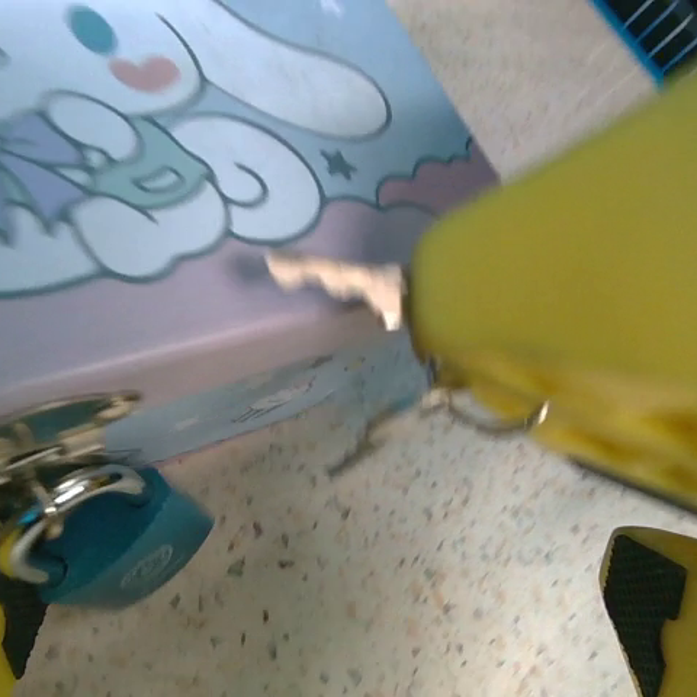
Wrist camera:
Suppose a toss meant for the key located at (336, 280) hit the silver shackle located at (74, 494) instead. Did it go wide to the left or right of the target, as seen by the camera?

left

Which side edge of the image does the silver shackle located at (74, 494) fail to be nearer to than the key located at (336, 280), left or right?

right

